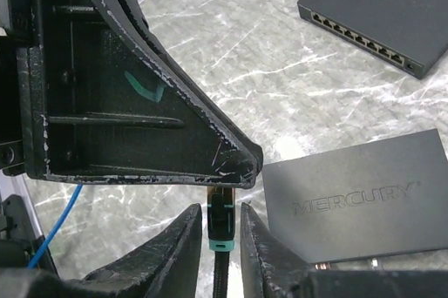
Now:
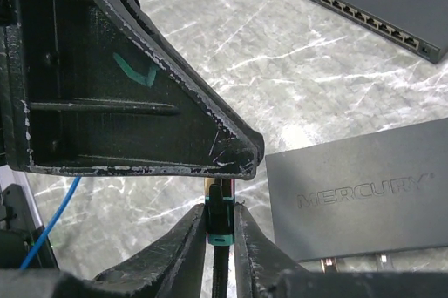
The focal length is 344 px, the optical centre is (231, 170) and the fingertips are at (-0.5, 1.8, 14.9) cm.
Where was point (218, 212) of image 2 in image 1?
[219, 218]
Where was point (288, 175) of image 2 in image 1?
[283, 184]
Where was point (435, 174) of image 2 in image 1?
[421, 182]
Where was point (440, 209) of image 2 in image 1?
[427, 215]
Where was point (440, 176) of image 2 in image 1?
[426, 184]
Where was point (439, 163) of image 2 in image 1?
[425, 172]
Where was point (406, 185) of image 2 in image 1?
[395, 192]
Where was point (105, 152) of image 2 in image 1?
[116, 162]
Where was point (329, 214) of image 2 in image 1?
[323, 221]
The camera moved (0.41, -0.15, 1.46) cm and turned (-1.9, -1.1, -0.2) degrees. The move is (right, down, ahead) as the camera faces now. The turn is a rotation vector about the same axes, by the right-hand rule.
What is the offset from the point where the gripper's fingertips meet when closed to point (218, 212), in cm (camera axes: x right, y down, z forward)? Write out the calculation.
In image 1: (219, 218)
Lens distortion: small
With the camera's turn undone = (219, 218) rotated by (1.9, 1.1, 0.2) degrees = (225, 206)
Shift in x = 225 - 218 = 7 px, too small to triangulate
Depth by eye ≈ 14.3 cm
Right of the camera = (x - centre x) · depth / focal length = (218 - 231) · 14.3 / 344 = -0.5 cm
Down from the camera = (y - centre y) · depth / focal length = (212 - 170) · 14.3 / 344 = 1.7 cm
Offset = (right, down, depth) - fingertips = (-0.5, 1.7, 14.3) - (-0.5, 1.8, 14.9) = (0.0, -0.1, -0.6) cm
Would closing now pinch that exact spot? yes
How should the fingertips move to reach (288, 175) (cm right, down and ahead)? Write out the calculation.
In image 1: (283, 184)
Lens distortion: small
With the camera's turn undone = (283, 184) rotated by (1.9, 1.1, 0.2) degrees = (290, 173)
Shift in x = 290 - 288 = 2 px, too small to triangulate
Depth by eye ≈ 31.0 cm
Right of the camera = (x - centre x) · depth / focal length = (288 - 231) · 31.0 / 344 = 5.1 cm
Down from the camera = (y - centre y) · depth / focal length = (175 - 170) · 31.0 / 344 = 0.5 cm
Offset = (right, down, depth) - fingertips = (5.1, 0.5, 31.0) - (-0.5, 1.8, 14.9) = (5.6, -1.3, 16.1) cm
Would closing now pinch that exact spot? no
